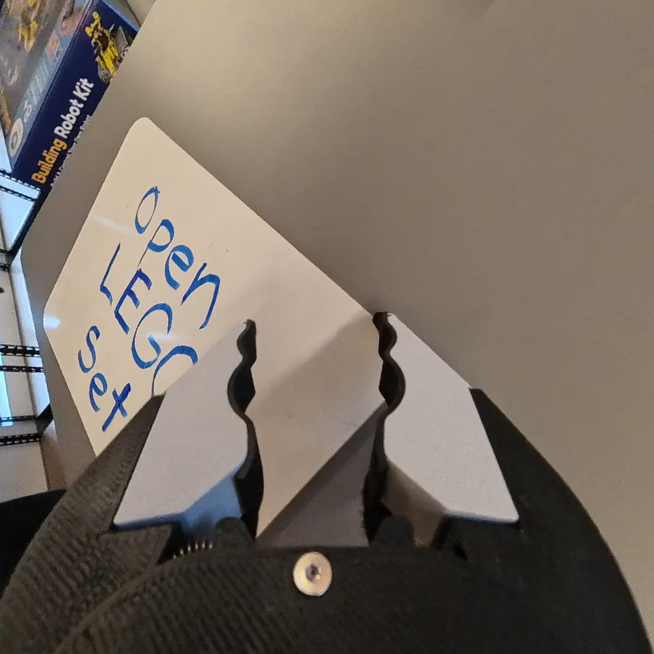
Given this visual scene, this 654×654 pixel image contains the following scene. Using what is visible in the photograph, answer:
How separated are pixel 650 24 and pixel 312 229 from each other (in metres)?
0.14

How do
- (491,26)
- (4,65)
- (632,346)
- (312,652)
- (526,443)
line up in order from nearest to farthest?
(312,652) → (526,443) → (632,346) → (491,26) → (4,65)

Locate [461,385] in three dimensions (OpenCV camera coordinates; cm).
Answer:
(3.9, 1.8, 9.4)

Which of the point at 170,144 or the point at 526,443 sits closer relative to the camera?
the point at 526,443

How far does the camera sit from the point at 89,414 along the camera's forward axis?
0.28m

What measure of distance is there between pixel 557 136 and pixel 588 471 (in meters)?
0.12

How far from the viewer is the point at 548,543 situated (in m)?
0.06

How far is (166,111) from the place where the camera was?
0.886 ft

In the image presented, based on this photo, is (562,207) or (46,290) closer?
(562,207)

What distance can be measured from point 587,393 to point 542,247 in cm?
5.6

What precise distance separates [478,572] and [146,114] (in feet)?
1.20

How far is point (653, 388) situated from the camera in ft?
0.35

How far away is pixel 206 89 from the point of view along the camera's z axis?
247 millimetres

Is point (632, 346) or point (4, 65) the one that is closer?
point (632, 346)

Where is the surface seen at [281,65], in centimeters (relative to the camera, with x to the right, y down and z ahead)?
(-2.9, -16.1, 21.3)

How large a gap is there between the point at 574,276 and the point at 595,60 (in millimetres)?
82

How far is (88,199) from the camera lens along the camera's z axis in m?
0.32

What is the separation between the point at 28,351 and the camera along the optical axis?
137.9cm

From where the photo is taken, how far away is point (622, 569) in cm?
10.3

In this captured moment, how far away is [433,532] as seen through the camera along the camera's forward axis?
63 mm

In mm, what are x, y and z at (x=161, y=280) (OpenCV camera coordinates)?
(-126, -34, 244)

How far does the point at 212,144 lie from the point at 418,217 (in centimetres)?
16.5

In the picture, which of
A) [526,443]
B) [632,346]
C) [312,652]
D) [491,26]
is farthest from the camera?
[491,26]
